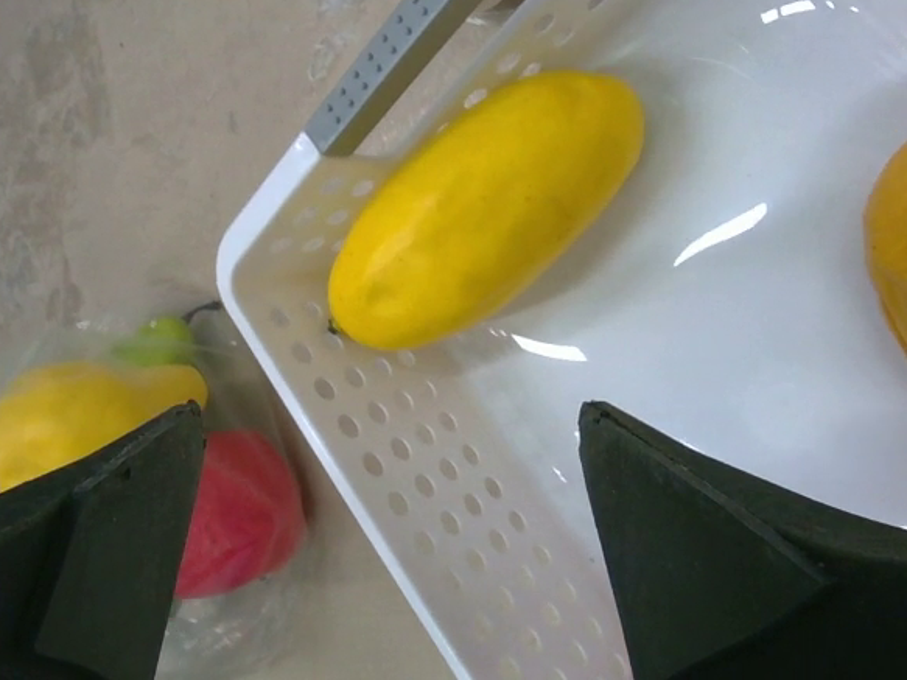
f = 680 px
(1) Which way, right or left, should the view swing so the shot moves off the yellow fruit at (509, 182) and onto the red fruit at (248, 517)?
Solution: left
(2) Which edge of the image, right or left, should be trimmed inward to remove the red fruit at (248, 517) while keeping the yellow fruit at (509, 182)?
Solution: left
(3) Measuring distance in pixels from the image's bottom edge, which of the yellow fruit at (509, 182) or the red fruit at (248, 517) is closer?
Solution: the red fruit
